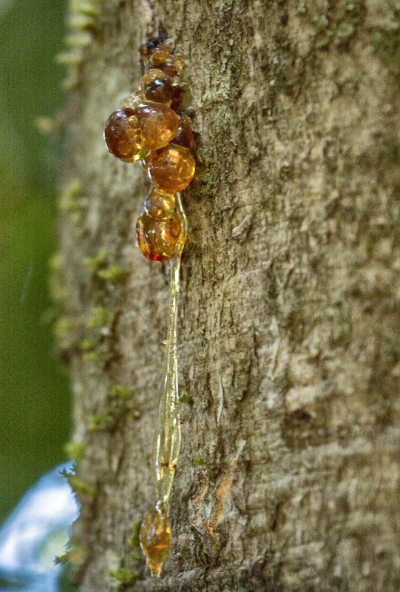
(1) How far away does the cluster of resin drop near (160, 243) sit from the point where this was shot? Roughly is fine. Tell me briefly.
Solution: It's about 0.21 m away.
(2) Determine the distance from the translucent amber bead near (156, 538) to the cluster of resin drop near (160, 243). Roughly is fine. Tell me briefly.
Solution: Best guess: 0.06 m.
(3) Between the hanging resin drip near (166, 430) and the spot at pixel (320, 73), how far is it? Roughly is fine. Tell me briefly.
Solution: Somewhere around 0.08 m.
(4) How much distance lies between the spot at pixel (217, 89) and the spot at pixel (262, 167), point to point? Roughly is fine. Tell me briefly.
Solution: They're about 0.02 m apart.
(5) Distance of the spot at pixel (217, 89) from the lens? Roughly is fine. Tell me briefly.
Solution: The camera is 0.21 m from the spot at pixel (217, 89).
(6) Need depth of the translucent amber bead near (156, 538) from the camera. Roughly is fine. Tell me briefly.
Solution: The translucent amber bead near (156, 538) sits about 0.21 m away.
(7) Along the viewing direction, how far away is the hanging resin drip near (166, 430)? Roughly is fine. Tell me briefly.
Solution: 0.22 m, roughly.
